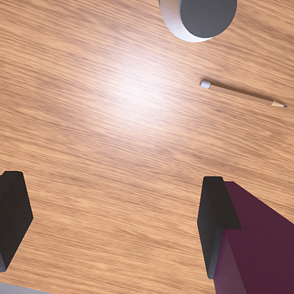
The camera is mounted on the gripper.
The nearer to the camera, of pixel 45,39 and pixel 193,27, is pixel 193,27.
The vector from pixel 163,154 to pixel 43,138 has a length of 0.145 m.
Of the two, pixel 193,57 and pixel 43,138, the farther is pixel 43,138.
Looking through the camera, pixel 182,160 is about 0.345 m away.
The pencil at 239,93 lies at roughly 0.291 m from the camera.
The 3D distance between pixel 193,57 and the pencil at 239,93 comes to 0.062 m.
Measured point to point, pixel 270,83 and pixel 193,27 are 0.174 m apart.
Seen from the camera, pixel 270,83 lies at a depth of 0.293 m.
